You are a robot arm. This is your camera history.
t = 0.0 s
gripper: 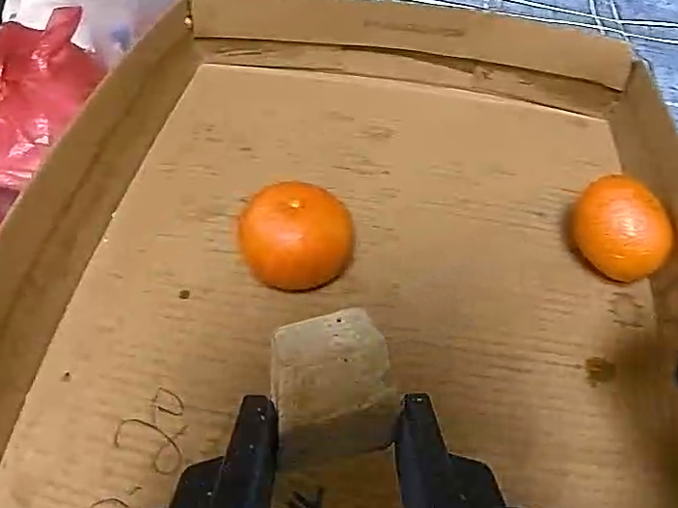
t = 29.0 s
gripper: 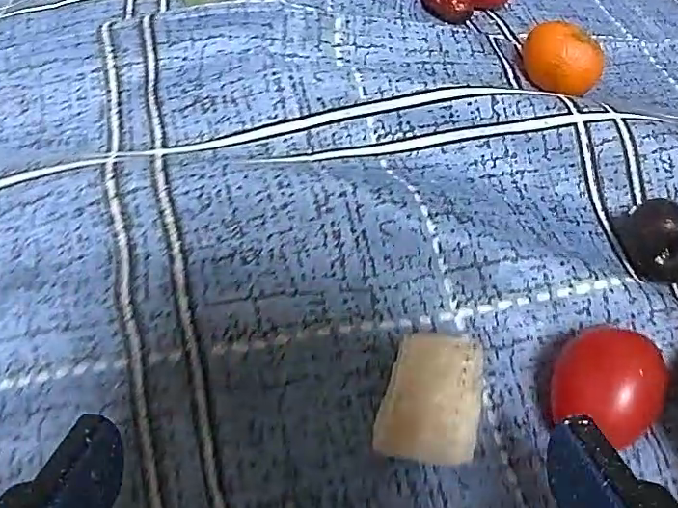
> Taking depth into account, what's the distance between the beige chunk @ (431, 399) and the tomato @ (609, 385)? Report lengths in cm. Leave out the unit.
4.4
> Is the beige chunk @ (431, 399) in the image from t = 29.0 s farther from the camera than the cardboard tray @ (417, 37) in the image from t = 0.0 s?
nope
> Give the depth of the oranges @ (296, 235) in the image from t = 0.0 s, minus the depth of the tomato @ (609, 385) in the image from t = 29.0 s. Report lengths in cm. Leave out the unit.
4.0
